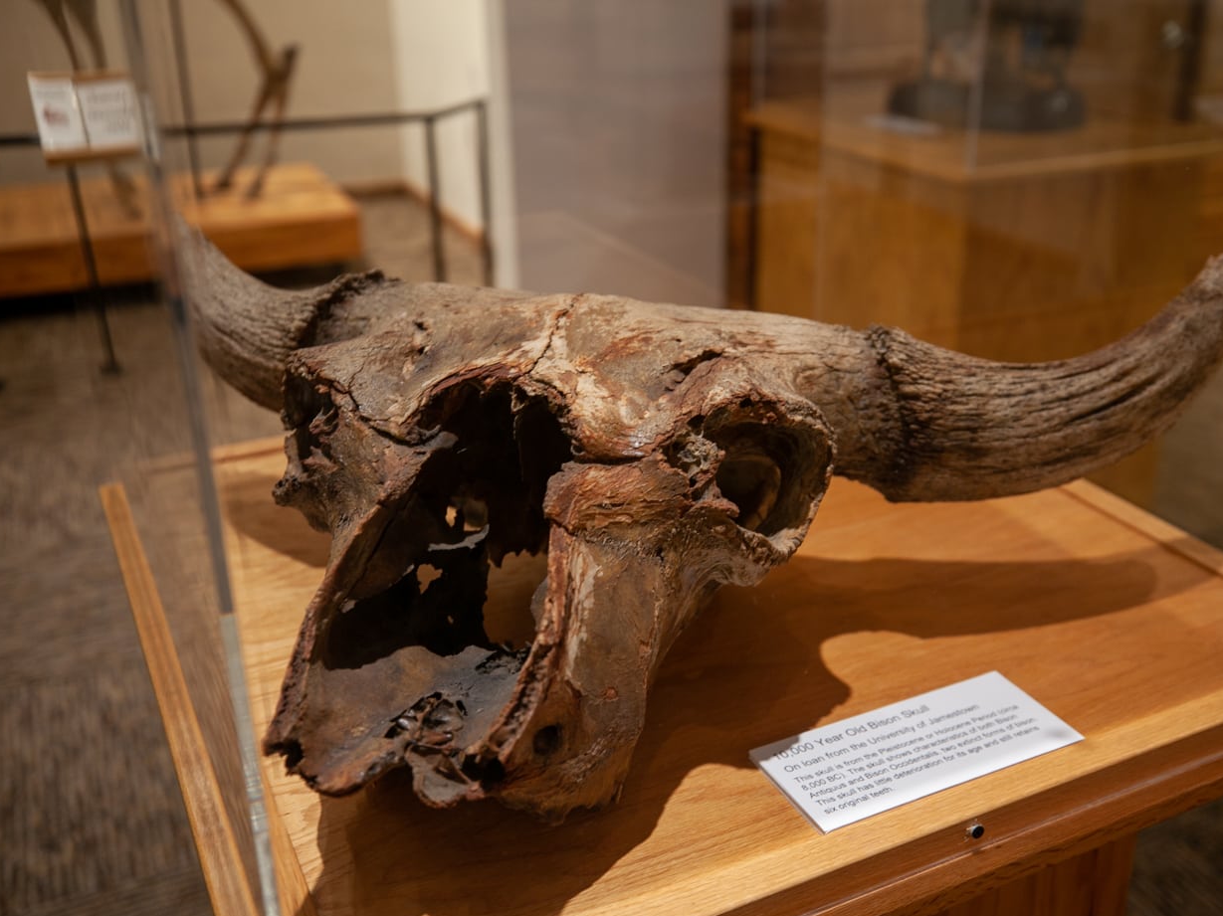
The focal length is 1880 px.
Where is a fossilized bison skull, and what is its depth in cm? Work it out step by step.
Pixel: (600, 492)
Edges: (333, 559), (1219, 350)
Size in pixels = √((1219 − 333)² + (559 − 350)²) = 910 px
Real size ≈ 55.4 cm
Depth = focal length × real size / size in pixels = 1880 × 55.4 / 910 = 114.5 cm
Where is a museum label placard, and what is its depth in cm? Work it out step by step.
Pixel: (912, 748)
Edges: (774, 785), (1059, 718)
Size in pixels = √((1059 − 774)² + (785 − 718)²) = 293 px
Real size ≈ 18.6 cm
Depth = focal length × real size / size in pixels = 1880 × 18.6 / 293 = 119.3 cm
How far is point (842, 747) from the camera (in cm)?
120.0
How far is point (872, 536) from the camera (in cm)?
146.7
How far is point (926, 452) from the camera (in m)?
1.244
